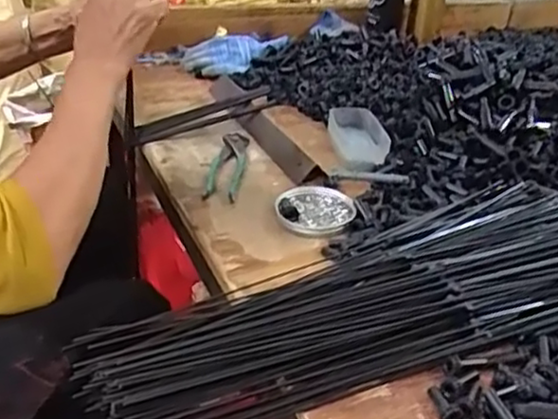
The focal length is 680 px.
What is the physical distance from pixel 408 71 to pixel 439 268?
460 millimetres

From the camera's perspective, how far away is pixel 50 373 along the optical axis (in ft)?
2.485

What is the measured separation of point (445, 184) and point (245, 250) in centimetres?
26.4

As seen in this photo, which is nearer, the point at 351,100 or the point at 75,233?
the point at 75,233

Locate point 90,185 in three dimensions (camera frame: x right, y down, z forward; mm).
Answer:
(-162, -21, 593)

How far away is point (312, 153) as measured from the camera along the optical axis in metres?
0.905

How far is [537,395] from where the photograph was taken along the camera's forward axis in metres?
0.529

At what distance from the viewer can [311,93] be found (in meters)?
1.012

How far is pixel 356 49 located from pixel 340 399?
0.677m

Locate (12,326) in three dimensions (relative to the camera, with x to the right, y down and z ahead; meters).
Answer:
(-0.303, 0.133, 0.791)

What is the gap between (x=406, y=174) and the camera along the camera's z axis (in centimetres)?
82.0

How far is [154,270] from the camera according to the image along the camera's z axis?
1.155 metres

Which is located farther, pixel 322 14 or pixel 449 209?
pixel 322 14

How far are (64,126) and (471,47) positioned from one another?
0.674 m

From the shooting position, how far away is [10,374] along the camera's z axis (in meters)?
0.749

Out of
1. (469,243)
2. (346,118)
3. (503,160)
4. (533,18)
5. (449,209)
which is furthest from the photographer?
(533,18)

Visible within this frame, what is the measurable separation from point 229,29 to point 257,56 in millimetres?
66

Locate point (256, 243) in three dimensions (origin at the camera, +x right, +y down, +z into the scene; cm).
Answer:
(-2.4, 3.5, 71.6)

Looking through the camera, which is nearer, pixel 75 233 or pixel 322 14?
pixel 75 233

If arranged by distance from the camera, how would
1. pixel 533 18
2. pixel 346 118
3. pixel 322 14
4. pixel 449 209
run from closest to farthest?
pixel 449 209
pixel 346 118
pixel 322 14
pixel 533 18

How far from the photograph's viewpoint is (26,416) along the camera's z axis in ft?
2.411

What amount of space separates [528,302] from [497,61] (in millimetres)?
513

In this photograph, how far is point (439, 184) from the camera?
803 millimetres
